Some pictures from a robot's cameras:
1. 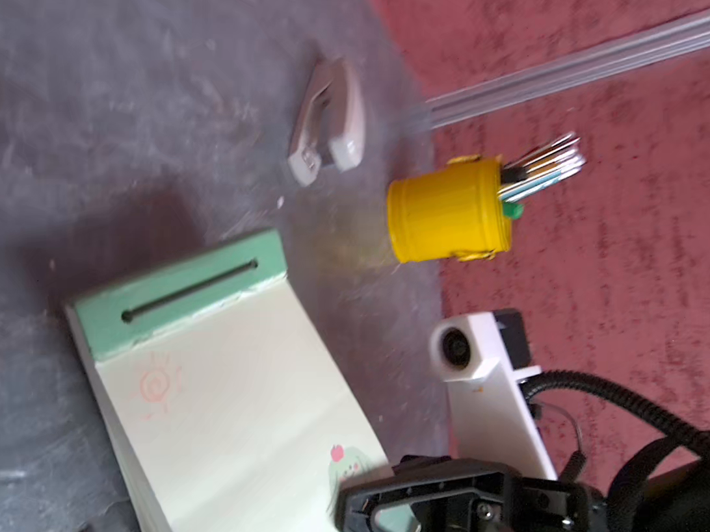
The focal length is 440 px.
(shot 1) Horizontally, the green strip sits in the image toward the left.
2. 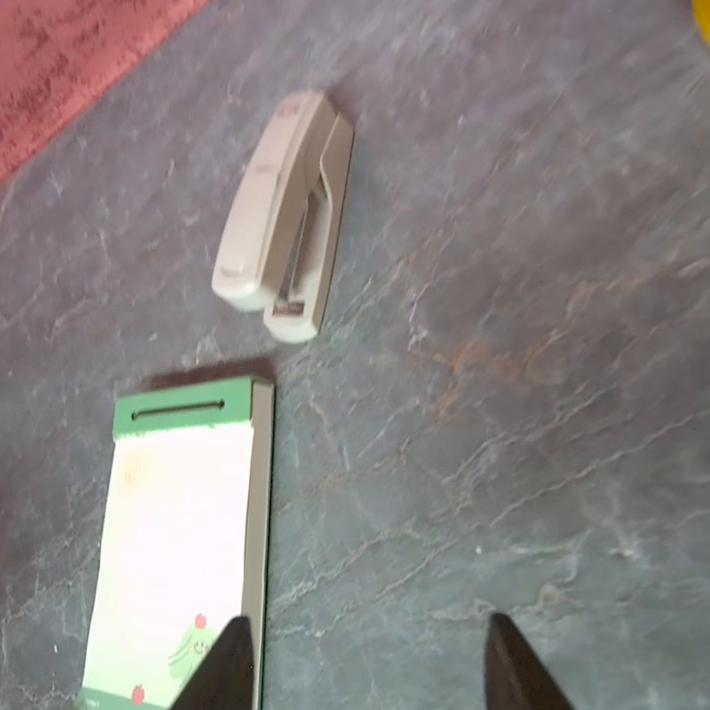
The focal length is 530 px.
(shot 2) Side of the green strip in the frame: left.
